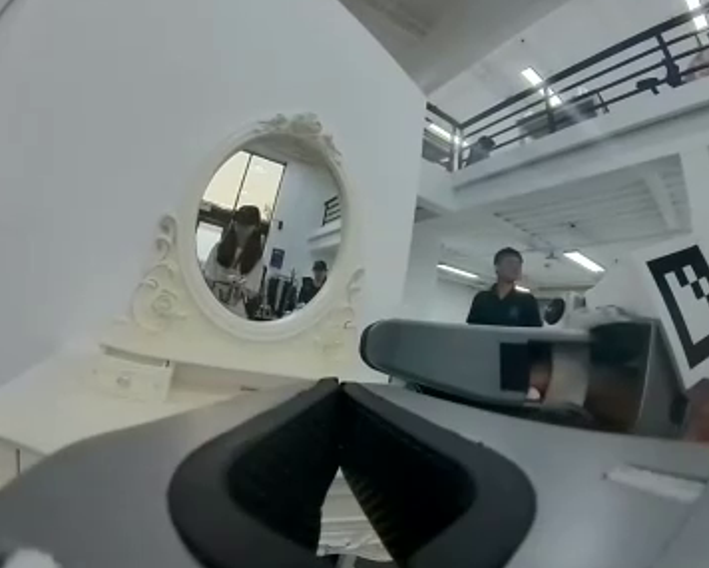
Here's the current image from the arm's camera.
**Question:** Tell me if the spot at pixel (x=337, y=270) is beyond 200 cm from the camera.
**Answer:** Nope

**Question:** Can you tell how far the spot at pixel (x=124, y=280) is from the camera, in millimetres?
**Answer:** 679 mm

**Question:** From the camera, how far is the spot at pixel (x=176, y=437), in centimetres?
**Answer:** 7.0 cm

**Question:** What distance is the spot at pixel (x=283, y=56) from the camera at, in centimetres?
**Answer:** 87.3 cm

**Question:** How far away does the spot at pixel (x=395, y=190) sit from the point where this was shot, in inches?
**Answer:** 43.9 in

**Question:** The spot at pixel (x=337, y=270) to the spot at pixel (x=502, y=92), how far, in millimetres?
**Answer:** 5020 mm

